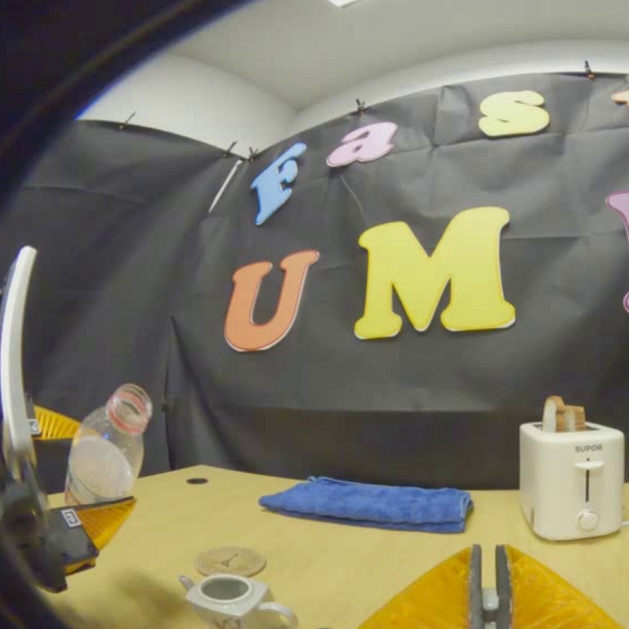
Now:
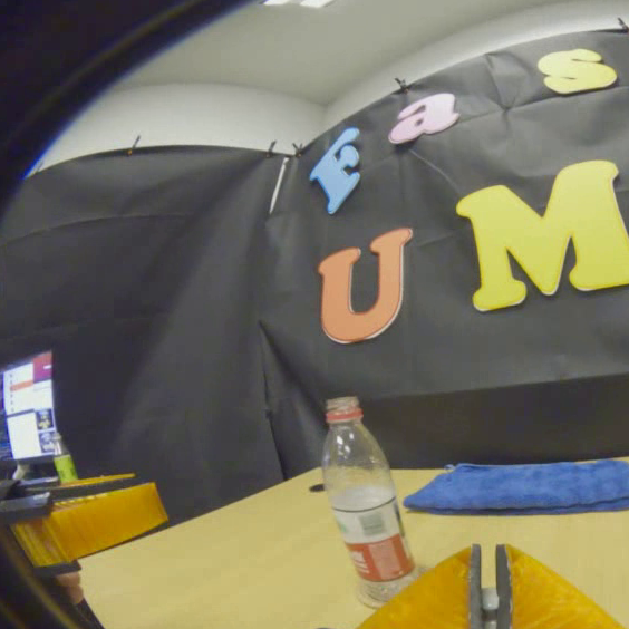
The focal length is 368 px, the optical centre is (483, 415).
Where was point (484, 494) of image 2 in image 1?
[328, 503]
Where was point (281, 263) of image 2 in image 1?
[203, 265]
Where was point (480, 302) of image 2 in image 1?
[360, 330]
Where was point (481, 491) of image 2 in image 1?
[327, 500]
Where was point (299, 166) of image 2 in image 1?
[247, 171]
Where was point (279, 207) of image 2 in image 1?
[217, 209]
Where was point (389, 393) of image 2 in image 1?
[268, 403]
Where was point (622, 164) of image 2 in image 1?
[516, 212]
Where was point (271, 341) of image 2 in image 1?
[179, 340]
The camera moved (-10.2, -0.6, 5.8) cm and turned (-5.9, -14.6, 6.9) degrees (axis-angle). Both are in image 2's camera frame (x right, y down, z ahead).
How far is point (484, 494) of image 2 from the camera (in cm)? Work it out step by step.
Match in image 1: (328, 503)
Lens distortion: too large to triangulate
Estimated depth ≈ 55.4 cm
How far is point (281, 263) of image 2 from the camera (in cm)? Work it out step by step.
Match in image 1: (203, 265)
Lens distortion: too large to triangulate
Estimated depth ≈ 88.0 cm
